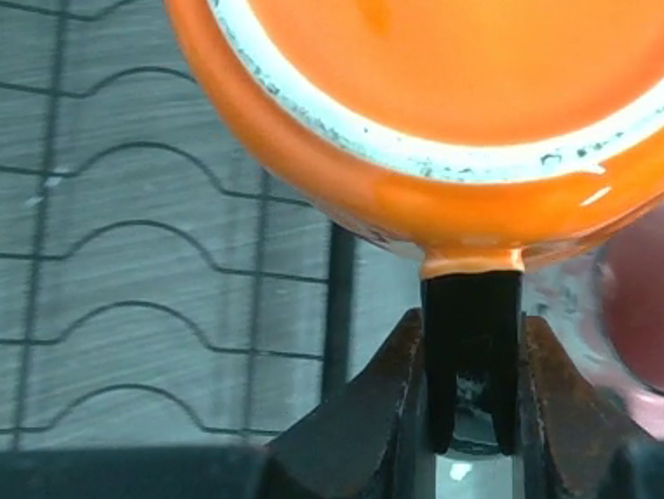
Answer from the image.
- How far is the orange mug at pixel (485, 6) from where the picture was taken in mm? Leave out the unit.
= 94
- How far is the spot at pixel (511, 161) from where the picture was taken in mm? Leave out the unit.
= 89
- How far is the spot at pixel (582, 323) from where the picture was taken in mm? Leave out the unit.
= 299
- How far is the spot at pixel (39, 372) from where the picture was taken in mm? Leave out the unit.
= 338
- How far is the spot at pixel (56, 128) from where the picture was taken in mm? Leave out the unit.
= 348
